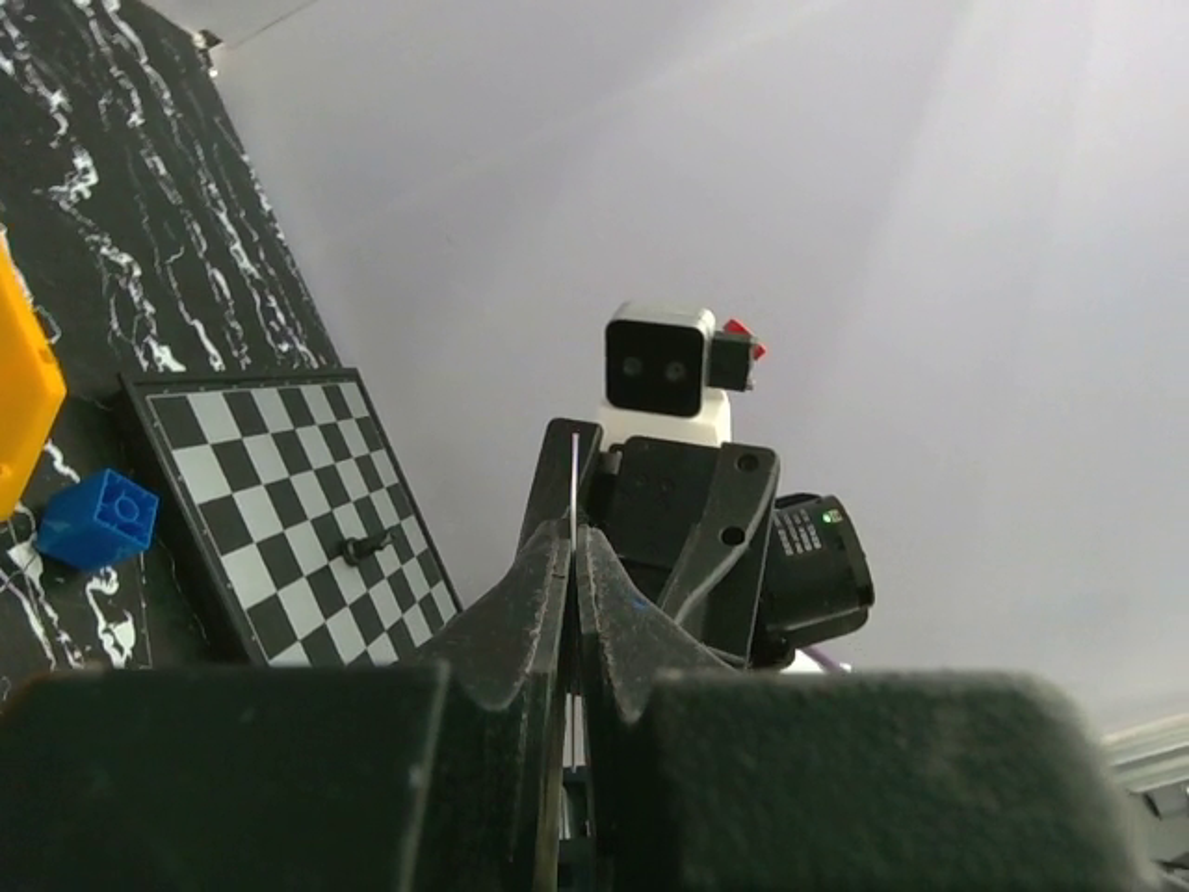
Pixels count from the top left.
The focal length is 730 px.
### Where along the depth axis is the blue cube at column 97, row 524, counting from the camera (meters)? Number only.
0.346

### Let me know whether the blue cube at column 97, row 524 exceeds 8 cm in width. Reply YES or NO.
NO

